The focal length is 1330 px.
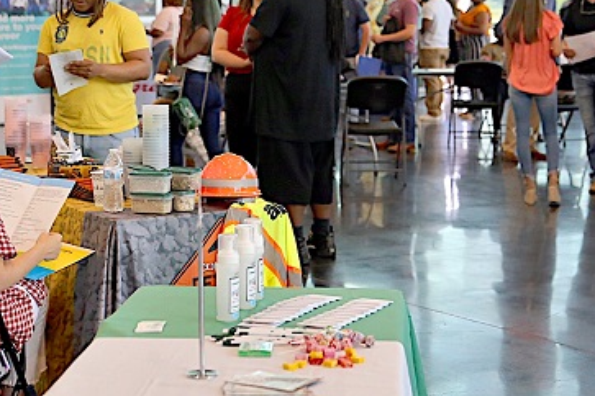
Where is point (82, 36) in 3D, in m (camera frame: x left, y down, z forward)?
(0.79, -0.59, 4.88)

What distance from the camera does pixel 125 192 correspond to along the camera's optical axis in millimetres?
4156

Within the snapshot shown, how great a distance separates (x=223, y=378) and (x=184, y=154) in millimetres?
5174

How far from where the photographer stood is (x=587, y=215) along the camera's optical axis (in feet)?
26.2

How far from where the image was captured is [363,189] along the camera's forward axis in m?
9.15

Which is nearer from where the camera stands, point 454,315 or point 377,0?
point 454,315

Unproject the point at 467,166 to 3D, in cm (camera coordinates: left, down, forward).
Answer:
(-133, -25, 1034)

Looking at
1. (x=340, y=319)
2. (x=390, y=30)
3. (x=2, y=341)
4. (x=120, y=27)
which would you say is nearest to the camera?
(x=340, y=319)

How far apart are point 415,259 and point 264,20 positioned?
166 centimetres

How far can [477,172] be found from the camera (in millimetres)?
9948

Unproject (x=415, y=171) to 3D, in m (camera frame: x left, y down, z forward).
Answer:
(-0.90, -0.21, 10.05)

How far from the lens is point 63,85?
4876mm

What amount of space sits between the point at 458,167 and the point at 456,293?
4.46 m

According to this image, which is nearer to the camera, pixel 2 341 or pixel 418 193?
pixel 2 341

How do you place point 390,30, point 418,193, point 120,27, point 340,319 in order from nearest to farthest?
1. point 340,319
2. point 120,27
3. point 418,193
4. point 390,30

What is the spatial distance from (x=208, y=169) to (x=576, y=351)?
5.81ft

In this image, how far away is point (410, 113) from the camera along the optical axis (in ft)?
35.9

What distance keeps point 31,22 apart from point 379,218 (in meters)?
2.44

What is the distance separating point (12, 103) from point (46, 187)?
99cm

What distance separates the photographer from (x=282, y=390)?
6.79ft

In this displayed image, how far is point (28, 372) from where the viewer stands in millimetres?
3612

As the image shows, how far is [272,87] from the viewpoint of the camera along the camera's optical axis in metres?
5.64

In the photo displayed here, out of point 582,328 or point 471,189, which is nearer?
point 582,328
